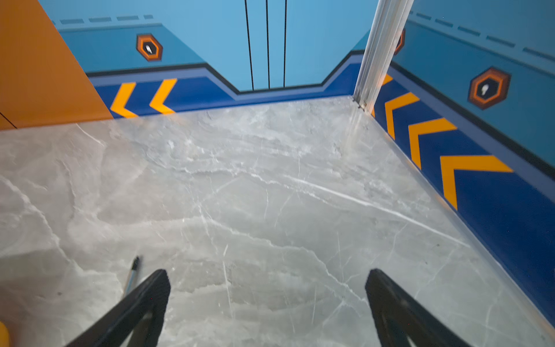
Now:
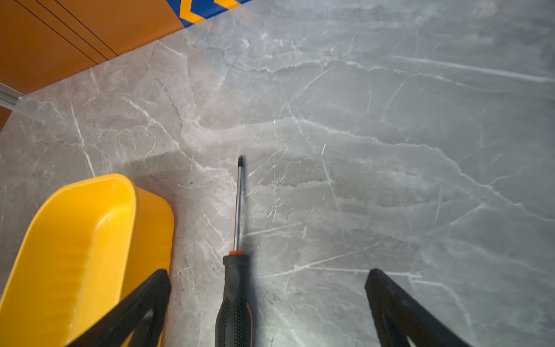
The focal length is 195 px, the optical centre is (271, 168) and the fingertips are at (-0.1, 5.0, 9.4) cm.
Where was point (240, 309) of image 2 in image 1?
out of view
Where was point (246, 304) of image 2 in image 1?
out of view
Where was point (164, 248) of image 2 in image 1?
out of view
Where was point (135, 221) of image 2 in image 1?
out of view
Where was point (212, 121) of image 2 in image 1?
[114, 215]
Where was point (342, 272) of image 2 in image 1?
out of view
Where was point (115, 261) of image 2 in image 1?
out of view
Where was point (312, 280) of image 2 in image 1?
out of view
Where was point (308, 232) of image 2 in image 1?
out of view
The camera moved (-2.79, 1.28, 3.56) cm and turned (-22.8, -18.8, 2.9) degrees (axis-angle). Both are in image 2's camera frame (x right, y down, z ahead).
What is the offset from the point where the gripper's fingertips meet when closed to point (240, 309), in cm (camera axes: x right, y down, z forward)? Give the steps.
Match in image 1: out of view, so can't triangulate
Estimated depth ≈ 16.2 cm
Right of the camera ≈ -2.6 cm
Down from the camera ≈ 11.0 cm
From the fingertips = (right, down, depth) − fingertips = (-2.6, 11.0, 16.2) − (-0.1, 5.0, 9.4) = (-2.5, 6.0, 6.8) cm
Between the fingers? no
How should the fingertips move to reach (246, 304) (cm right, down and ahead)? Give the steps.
Match in image 1: out of view, so can't triangulate
Estimated depth ≈ 16.9 cm
Right of the camera ≈ -2.2 cm
Down from the camera ≈ 11.1 cm
From the fingertips = (right, down, depth) − fingertips = (-2.2, 11.1, 16.9) − (-0.1, 5.0, 9.4) = (-2.1, 6.1, 7.5) cm
Between the fingers? no
